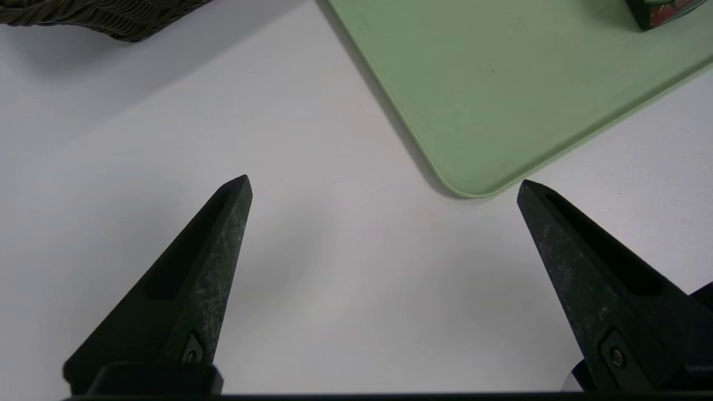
Depth estimate for pixel (570, 59), please. Report lengths in cm. Reply in plain English. Answer: The depth is 29.3 centimetres.
Find the depth of pixel (381, 229). Report lengths in cm. Reply in plain English. Answer: Estimated at 28.8 centimetres.
Checking: how far is pixel (487, 310) from my camera right now? Report lengths in cm. Reply in plain English. Answer: Close to 27.8 centimetres.
How far does the camera sit from pixel (419, 285)? Report lengths in cm. Reply in plain English. Answer: Pixel (419, 285) sits about 28.2 centimetres away.
In three-dimensional space, how far apart are pixel (381, 229) and pixel (58, 239)? Report lengths in cm. Reply in plain English. Answer: Around 27.1 centimetres.
